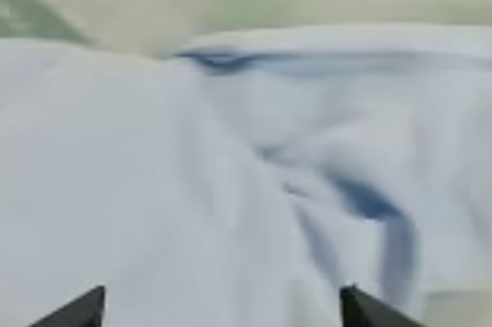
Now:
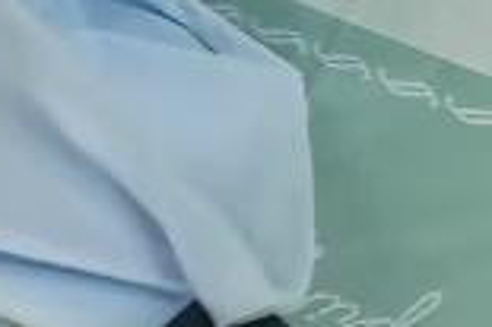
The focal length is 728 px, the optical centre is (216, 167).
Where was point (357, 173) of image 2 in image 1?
out of view
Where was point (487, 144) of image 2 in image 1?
out of view
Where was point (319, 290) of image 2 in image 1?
out of view
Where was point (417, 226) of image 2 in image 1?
out of view
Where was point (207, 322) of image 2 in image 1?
on the gripper
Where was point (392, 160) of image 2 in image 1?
out of view
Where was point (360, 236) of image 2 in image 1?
out of view
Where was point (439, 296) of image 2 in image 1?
out of view
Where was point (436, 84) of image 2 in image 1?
out of view
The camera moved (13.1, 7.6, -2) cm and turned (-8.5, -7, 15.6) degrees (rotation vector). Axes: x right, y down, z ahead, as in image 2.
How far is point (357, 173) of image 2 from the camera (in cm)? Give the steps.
Match in image 1: out of view, so can't triangulate
Estimated depth ≈ 36.7 cm
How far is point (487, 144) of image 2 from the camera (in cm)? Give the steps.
Match in image 1: out of view, so can't triangulate
Estimated depth ≈ 34.4 cm
